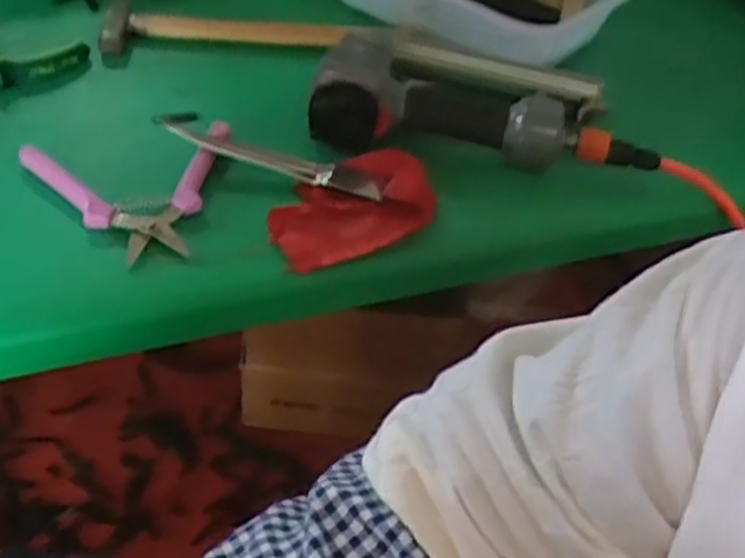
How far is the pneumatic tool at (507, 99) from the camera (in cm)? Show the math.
Edge pixels: (308, 126), (662, 159)
Physical span across the line of sight ≈ 28.8 cm
Span in pixels = √((662 − 308)² + (159 − 126)²) = 356 px
Focal length ≈ 800 px
Depth = focal length × physical span / span in pixels = 800 × 28.8 / 356 = 64.7 cm
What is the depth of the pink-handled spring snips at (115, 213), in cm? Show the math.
Edge pixels: (19, 157), (230, 131)
Physical span across the line of sight ≈ 14.8 cm
Span in pixels = √((230 − 19)² + (157 − 131)²) = 213 px
Depth = focal length × physical span / span in pixels = 800 × 14.8 / 213 = 55.6 cm
